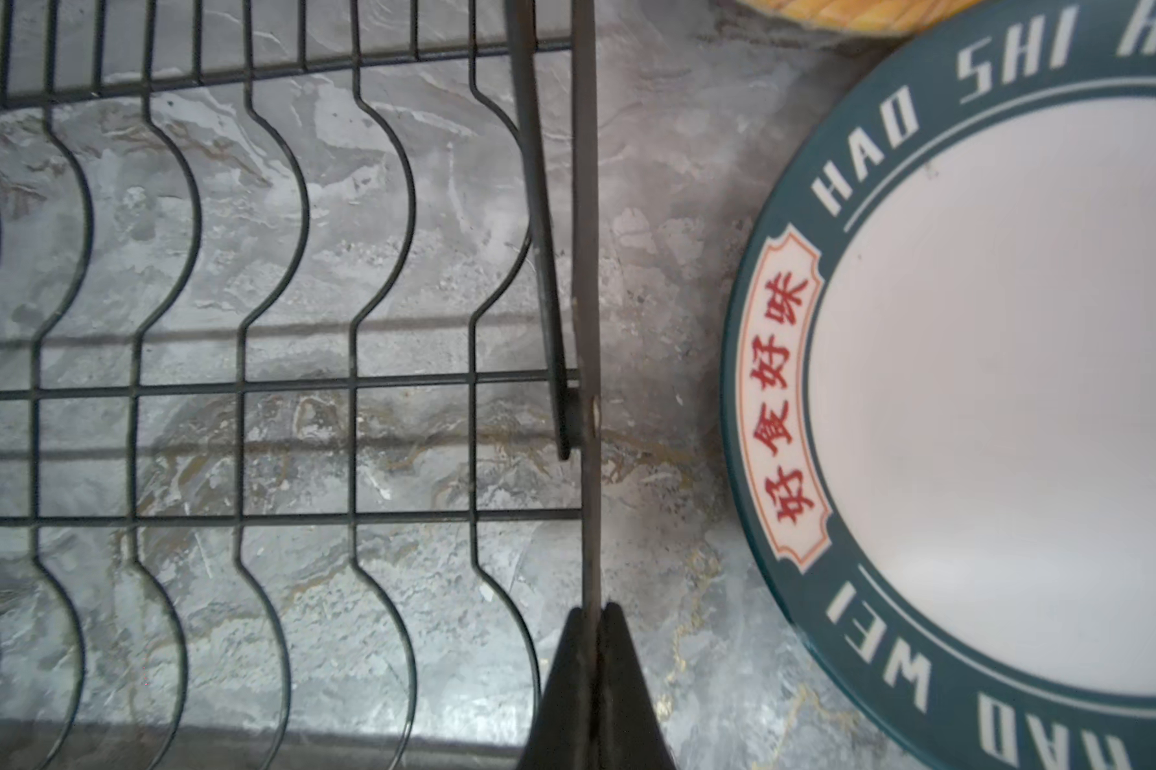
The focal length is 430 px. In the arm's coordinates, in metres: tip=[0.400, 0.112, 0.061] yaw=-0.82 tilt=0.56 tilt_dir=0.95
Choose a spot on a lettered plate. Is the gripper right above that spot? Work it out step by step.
Lettered plate: at (982, 354)
Where the gripper would land: (604, 562)
Gap right in the picture ~ 0.116 m
Gap up in the picture ~ 0.061 m
Picture right, in the arm's axes = (cos(yaw), sin(yaw)) = (cos(-0.82), sin(-0.82)) = (0.682, -0.731)
Picture up, in the arm's axes = (-sin(yaw), cos(yaw)) = (0.731, 0.682)
Move = gap right * picture right + gap up * picture up = 0.116 * (0.682, -0.731) + 0.061 * (0.731, 0.682) = (0.124, -0.043) m
Goal = tip + move = (0.400, 0.112) + (0.124, -0.043) = (0.524, 0.069) m
Distance to move = sqrt(0.124**2 + (-0.043)**2) = 0.131 m
Lined up (within 0.02 m)? 0.131 >= 0.02, so no
